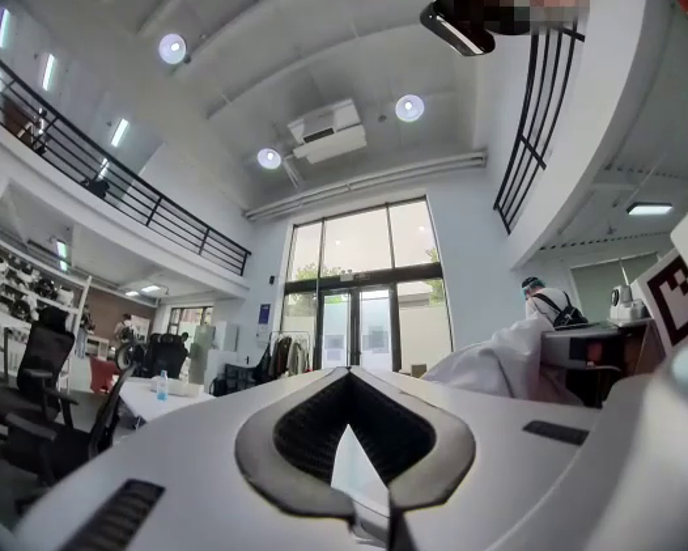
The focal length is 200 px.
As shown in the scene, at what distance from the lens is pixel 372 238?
14.762 feet

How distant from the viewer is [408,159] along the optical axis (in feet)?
14.299

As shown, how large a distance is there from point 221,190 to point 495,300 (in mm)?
6725

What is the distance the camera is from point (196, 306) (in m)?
5.924

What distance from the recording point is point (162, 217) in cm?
309.9

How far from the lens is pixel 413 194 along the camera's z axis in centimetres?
435.8

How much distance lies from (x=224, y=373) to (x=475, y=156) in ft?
24.603

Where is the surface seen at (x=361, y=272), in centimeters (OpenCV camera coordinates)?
(38.2, -5.5, 424.7)

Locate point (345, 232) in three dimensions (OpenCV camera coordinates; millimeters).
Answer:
(48, -1076, 4829)

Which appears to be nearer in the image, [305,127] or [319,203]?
[305,127]

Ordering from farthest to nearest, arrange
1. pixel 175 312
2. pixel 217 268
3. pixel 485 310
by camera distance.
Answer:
pixel 175 312 > pixel 217 268 > pixel 485 310

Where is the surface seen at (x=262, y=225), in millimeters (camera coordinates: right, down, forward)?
(-2465, -1492, 5587)

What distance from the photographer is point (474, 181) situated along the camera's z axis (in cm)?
375.0

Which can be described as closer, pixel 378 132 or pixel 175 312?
pixel 378 132

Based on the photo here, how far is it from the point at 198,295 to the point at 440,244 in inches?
279.13

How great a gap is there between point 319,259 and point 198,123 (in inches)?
191.19

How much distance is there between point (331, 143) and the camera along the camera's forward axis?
3814 mm

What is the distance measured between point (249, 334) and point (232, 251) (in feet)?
7.210

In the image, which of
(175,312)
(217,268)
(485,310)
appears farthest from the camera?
(175,312)

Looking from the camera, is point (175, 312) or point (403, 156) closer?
point (403, 156)

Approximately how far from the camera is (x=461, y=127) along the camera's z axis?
373.2 cm

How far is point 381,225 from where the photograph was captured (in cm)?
453.9

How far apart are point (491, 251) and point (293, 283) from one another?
14.229ft
